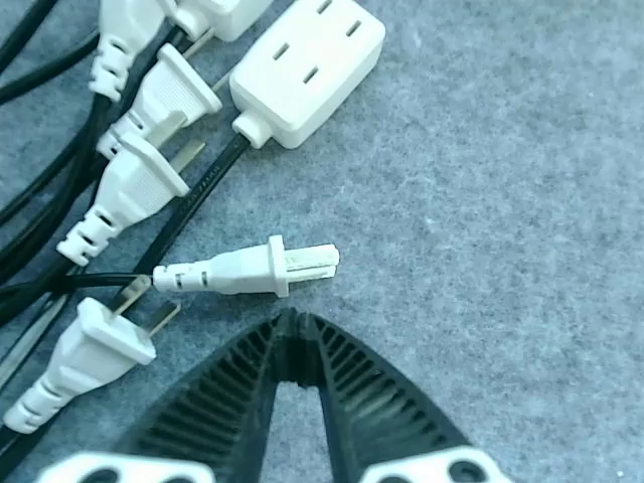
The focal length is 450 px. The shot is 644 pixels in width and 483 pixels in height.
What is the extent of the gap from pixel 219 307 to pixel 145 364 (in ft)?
0.09

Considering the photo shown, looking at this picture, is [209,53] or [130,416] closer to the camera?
[130,416]

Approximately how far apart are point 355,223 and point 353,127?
33 millimetres

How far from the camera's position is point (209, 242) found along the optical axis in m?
0.14

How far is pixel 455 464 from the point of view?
7.5 cm

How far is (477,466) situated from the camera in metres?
0.07

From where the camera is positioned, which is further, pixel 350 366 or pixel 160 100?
pixel 160 100

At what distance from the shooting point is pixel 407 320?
142 mm

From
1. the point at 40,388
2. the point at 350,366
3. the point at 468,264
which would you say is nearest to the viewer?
the point at 350,366

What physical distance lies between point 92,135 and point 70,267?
0.130 ft

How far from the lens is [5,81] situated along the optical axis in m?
0.14

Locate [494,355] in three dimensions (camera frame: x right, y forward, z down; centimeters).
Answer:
(5.1, 14.3, 3.6)

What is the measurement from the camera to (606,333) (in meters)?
0.15

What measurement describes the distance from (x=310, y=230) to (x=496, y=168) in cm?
6.7

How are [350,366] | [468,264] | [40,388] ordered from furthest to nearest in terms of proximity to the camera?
[468,264] → [40,388] → [350,366]

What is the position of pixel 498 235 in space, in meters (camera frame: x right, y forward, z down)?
(0.055, 0.150, -0.002)

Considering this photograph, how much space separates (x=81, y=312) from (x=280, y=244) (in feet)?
0.18

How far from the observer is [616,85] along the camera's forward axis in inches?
6.50

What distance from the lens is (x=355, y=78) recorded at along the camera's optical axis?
14.3cm

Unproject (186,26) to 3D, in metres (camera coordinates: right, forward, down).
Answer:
(-0.047, 0.147, -0.069)

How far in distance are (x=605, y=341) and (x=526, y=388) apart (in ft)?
0.10

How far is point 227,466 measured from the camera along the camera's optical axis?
0.254 feet
